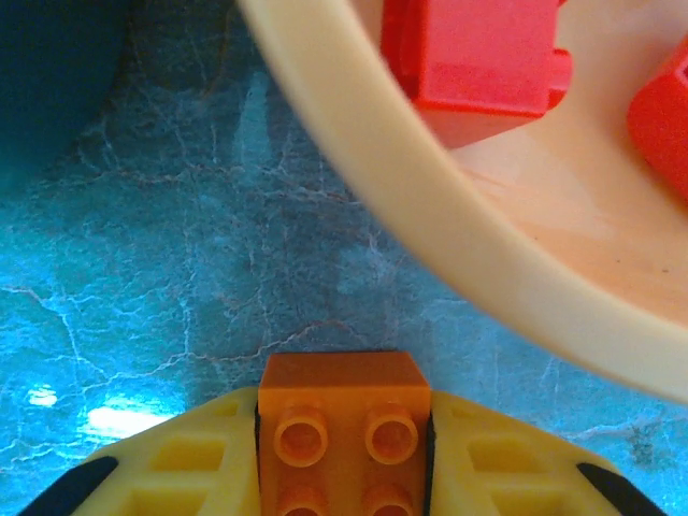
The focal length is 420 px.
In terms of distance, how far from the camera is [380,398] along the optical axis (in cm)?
7.8

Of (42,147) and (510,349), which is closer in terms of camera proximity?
(42,147)

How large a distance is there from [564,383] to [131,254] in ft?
0.348

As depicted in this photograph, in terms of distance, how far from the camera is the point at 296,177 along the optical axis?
0.298ft

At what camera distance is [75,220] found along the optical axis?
0.284ft

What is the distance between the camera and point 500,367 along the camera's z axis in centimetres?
10.2

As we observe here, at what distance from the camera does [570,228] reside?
92mm

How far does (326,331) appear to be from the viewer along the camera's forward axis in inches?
3.76

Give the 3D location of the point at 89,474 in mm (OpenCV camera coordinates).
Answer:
(-36, 31, 61)

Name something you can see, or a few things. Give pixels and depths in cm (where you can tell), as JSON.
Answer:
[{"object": "orange tub", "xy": [430, 247]}, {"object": "orange brick", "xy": [344, 425], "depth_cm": 7.8}]

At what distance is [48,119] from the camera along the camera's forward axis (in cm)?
7.6

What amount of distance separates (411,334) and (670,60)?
0.071 m

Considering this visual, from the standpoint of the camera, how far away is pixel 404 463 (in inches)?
3.11

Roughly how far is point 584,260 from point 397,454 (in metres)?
0.059

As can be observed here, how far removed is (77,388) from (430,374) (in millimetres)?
79

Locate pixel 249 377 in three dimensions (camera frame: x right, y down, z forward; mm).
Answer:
(-20, 27, 95)
